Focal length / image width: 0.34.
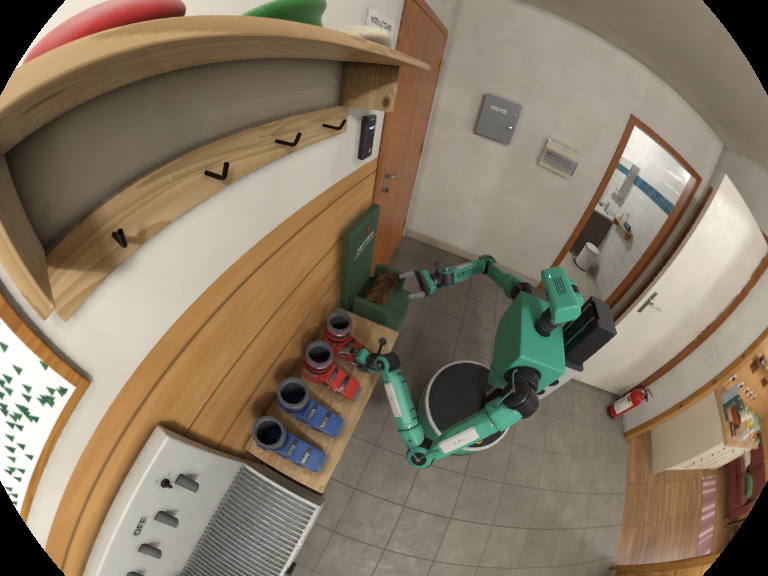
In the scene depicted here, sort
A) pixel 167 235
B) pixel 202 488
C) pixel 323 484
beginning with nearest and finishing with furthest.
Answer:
1. pixel 167 235
2. pixel 202 488
3. pixel 323 484

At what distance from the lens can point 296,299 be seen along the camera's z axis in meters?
0.961

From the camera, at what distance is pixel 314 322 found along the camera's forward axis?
123.3cm

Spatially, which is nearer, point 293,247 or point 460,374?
point 293,247

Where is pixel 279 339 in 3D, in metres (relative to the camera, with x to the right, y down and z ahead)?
(-0.404, 0.199, 0.931)

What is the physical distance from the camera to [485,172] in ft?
6.657

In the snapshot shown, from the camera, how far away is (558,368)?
693 millimetres

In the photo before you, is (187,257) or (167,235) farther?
(187,257)

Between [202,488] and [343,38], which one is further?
[202,488]

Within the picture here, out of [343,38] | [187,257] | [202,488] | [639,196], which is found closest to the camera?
[343,38]

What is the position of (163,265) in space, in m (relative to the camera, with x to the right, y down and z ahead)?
(-0.407, -0.041, 0.355)

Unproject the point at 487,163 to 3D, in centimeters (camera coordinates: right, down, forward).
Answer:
(90.8, -109.2, 196.7)

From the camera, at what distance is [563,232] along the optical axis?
2.049m

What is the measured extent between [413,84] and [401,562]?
2668 millimetres

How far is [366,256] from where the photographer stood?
1.433 metres

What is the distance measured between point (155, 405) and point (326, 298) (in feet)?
3.110

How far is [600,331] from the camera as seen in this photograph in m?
0.624

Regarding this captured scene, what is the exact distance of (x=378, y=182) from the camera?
1306 mm

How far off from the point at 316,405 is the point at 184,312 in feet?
2.201

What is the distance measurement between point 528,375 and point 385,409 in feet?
3.420

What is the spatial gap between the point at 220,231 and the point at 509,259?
2.637m

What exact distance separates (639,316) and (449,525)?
6.001ft

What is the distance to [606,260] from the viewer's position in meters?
2.715
